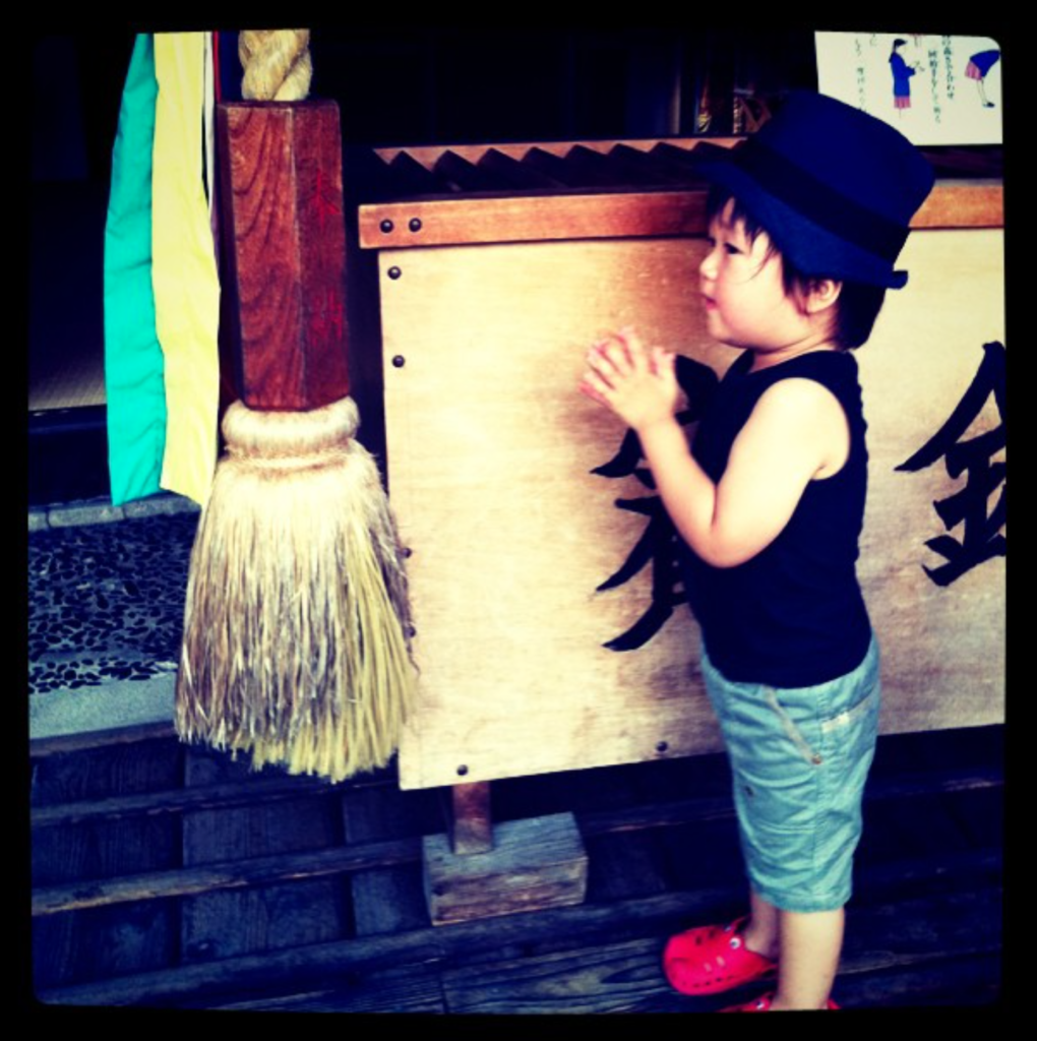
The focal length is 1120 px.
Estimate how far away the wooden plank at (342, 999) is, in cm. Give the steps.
Edge pixels: (215, 1006), (444, 1005)
Physical size: about 35.7 cm
Apparent size = sqrt((444 - 215)^2 + (1006 - 1005)^2) = 229 px
Depth = focal length * physical size / apparent size = 1120 * 35.7 / 229 = 174.6 cm
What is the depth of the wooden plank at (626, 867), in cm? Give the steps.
Edge pixels: (589, 883), (666, 883)
Physical size: about 14.1 cm
Apparent size = 666 - 589 = 77 px
Depth = focal length * physical size / apparent size = 1120 * 14.1 / 77 = 205.1 cm
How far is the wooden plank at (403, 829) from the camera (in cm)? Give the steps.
Edge pixels: (390, 781), (407, 930)
Physical size: about 27.0 cm
Apparent size = sqrt((407 - 390)^2 + (930 - 781)^2) = 150 px
Depth = focal length * physical size / apparent size = 1120 * 27.0 / 150 = 201.6 cm
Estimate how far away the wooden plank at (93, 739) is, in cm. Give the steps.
Edge pixels: (29, 752), (173, 726)
Physical size: about 30.1 cm
Apparent size = sqrt((173 - 29)^2 + (752 - 726)^2) = 146 px
Depth = focal length * physical size / apparent size = 1120 * 30.1 / 146 = 230.9 cm
